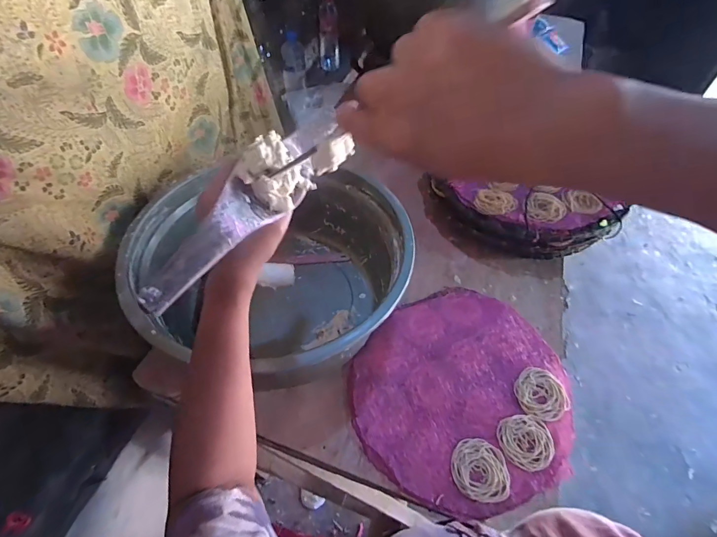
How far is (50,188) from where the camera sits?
475 millimetres

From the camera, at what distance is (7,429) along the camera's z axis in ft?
2.033

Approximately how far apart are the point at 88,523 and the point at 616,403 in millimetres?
1768

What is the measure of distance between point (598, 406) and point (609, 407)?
43 mm

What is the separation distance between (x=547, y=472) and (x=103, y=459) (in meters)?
0.729

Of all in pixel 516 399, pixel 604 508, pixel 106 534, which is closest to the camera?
pixel 516 399

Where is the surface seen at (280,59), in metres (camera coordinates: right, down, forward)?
(-0.229, -0.618, 1.139)

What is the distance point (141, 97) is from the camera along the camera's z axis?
0.569 metres

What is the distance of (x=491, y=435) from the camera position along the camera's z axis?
566mm

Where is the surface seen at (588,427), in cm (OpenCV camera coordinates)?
(90.2, 62.7, 151.6)

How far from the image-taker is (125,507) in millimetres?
773

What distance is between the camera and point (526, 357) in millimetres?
643

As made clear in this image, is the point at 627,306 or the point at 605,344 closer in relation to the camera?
the point at 605,344

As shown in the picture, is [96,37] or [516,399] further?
[516,399]

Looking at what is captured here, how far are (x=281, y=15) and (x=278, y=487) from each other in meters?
1.548

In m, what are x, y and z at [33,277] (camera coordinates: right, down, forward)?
(-0.413, 0.011, 0.490)

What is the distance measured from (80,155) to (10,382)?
29.8 centimetres

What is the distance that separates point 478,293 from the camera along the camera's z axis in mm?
733

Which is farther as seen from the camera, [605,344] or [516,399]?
[605,344]

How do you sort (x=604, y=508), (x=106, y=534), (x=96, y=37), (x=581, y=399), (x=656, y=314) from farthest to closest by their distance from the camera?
(x=656, y=314), (x=581, y=399), (x=604, y=508), (x=106, y=534), (x=96, y=37)

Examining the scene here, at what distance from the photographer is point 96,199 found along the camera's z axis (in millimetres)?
548

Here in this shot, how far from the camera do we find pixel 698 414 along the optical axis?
5.048 feet

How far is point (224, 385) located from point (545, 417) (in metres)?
0.475
